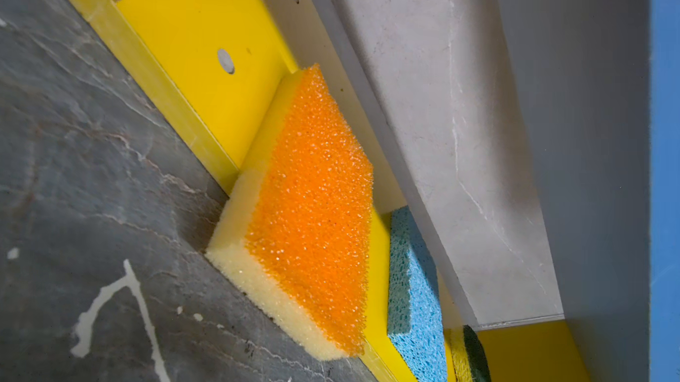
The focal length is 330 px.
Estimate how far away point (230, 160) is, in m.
0.12
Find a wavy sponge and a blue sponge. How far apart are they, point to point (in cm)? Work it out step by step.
Wavy sponge: pixel (287, 246), depth ≈ 10.6 cm
Blue sponge: pixel (416, 328), depth ≈ 21.4 cm
Gap across the image ≈ 9.2 cm
Depth gap = 21.4 − 10.6 = 10.8 cm
Straight-line distance = √(gap across the image² + depth gap²) = √(9.2² + 10.8²) = 14.2 cm
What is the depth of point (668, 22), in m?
0.07
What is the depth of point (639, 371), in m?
0.17
